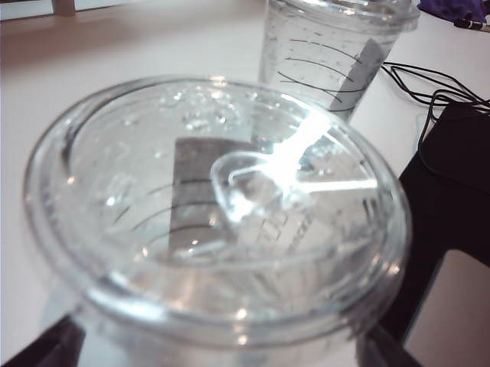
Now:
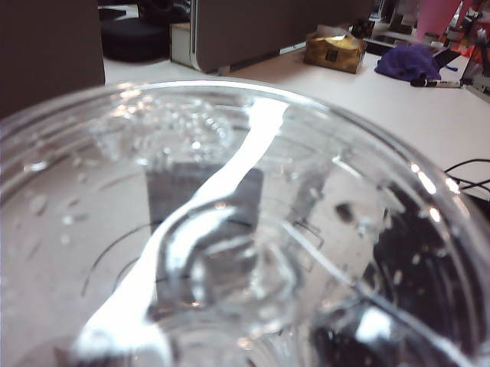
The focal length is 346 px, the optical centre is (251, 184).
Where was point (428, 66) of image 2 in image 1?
[476, 8]
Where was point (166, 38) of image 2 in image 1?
out of view
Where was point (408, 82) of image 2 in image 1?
[451, 23]
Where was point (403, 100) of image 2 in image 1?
[446, 38]
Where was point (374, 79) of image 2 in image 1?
[416, 14]
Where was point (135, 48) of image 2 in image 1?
out of view
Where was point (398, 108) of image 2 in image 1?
[440, 44]
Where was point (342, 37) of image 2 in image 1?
out of view
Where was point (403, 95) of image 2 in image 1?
[445, 33]
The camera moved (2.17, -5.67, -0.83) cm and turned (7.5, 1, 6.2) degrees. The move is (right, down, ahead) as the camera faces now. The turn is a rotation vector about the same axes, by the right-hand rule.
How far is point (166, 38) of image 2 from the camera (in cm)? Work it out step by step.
In image 1: out of view, so can't triangulate
Depth by eye ≈ 74.8 cm
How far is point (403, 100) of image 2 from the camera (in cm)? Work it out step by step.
In image 1: (446, 38)
Lens distortion: small
Corrected for the turn = (446, 38) rotated by (-7.5, -1, -6.2) degrees = (416, 71)
Parallax in y = 71 - 100 = -29 px
Pixels from centre = 71 - 184 = -113 px
Depth = (focal length * move down - pixels from centre * move ahead) / parallax = (346 * (-5.67) - (-113) * (-0.83)) / (-29) = (-1961.82 - 93.79) / (-29) = -2055.61 / (-29) = 70.9 cm
